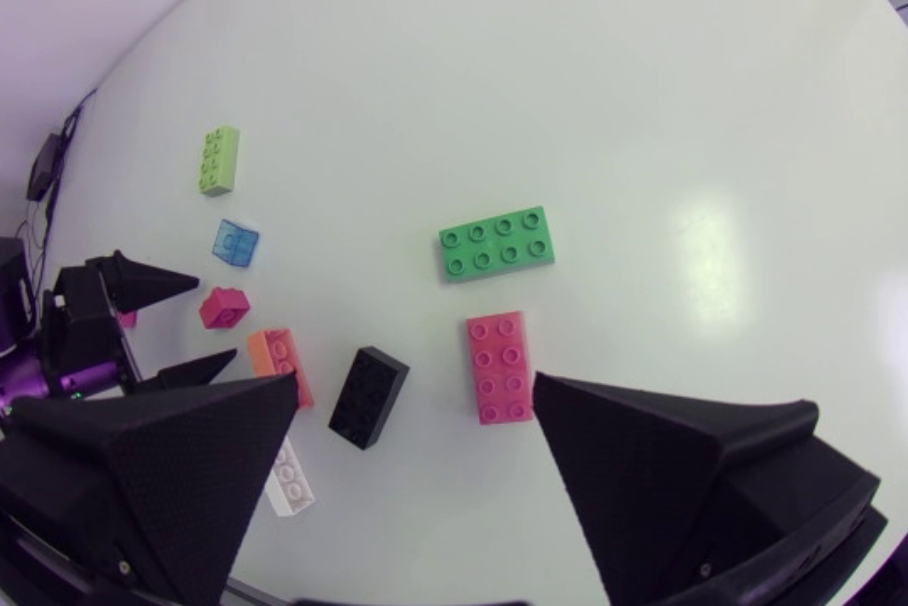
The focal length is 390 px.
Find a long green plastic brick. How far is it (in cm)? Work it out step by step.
Location: (497, 245)
Endpoints: (442, 256), (548, 233)
Span in pixels = sqrt((548 - 442)^2 + (256 - 233)^2) = 108 px
Real span ≈ 6.2 cm
Distance from the camera = focal length * real span / span in pixels = 390 * 6.2 / 108 = 22.4 cm
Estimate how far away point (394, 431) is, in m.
0.25
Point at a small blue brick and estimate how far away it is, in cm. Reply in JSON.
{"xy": [235, 243], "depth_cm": 28.7}
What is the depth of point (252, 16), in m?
0.34
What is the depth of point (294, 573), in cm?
27.7
